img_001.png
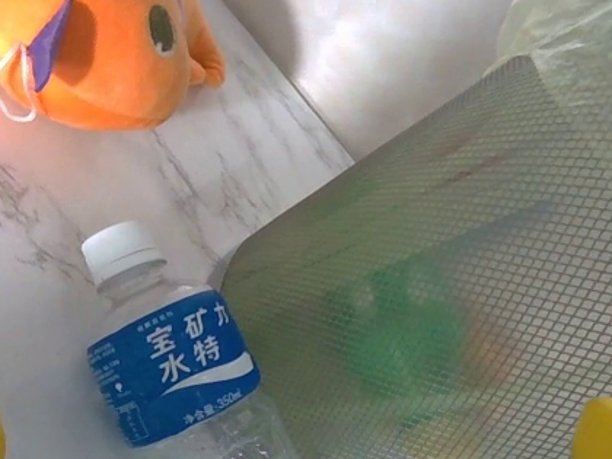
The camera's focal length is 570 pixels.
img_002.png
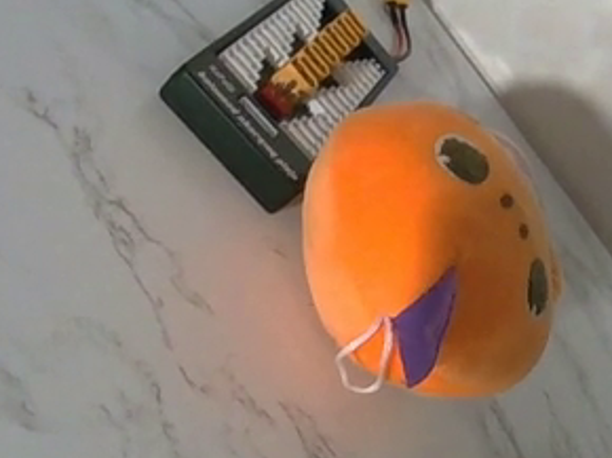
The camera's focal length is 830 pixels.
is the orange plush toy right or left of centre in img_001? left
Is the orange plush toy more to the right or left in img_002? right
